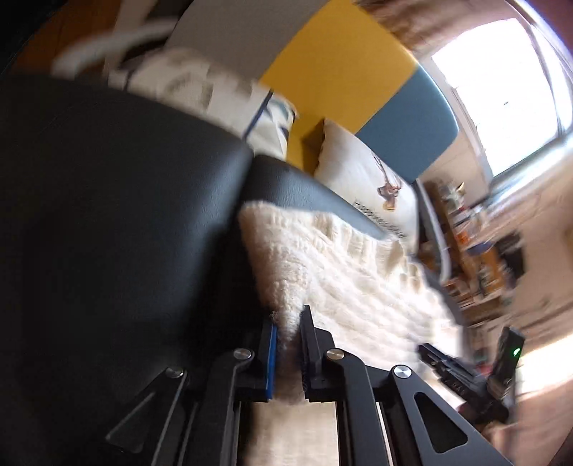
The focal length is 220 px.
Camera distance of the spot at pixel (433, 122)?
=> 62.8 cm
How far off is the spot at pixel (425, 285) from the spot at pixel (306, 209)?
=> 29.1 cm
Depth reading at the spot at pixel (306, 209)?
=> 24.2 cm
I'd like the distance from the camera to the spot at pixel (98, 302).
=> 10.1 cm
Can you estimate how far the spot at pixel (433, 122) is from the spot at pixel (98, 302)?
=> 104.1 cm
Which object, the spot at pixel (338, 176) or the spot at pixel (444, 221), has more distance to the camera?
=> The spot at pixel (444, 221)
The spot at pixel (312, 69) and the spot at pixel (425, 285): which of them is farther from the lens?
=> The spot at pixel (312, 69)
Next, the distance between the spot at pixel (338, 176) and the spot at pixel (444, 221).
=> 87.3 cm
